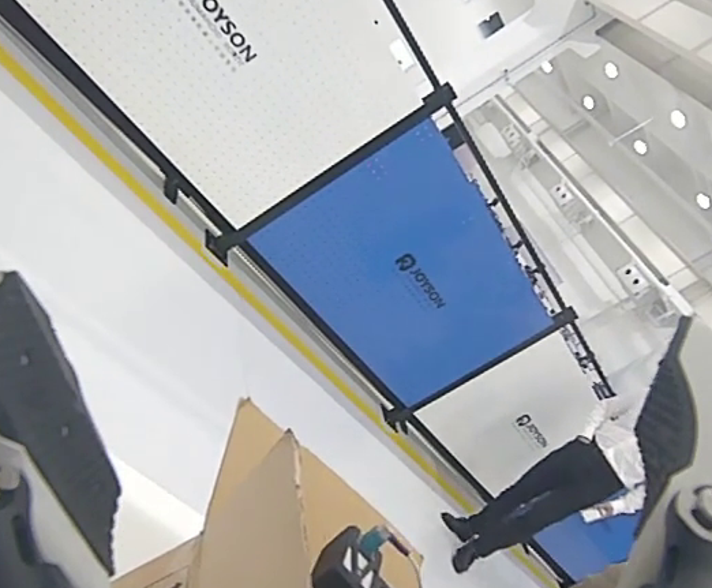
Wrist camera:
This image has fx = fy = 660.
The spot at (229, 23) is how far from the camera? around 2.34 m
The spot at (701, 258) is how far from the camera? around 6.65 m
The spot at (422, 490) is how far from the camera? around 3.40 m
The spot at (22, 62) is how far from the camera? around 2.28 m
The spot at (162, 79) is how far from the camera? around 2.42 m
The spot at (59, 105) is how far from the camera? around 2.34 m
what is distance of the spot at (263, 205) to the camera around 2.80 m
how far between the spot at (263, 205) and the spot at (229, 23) around 0.76 m
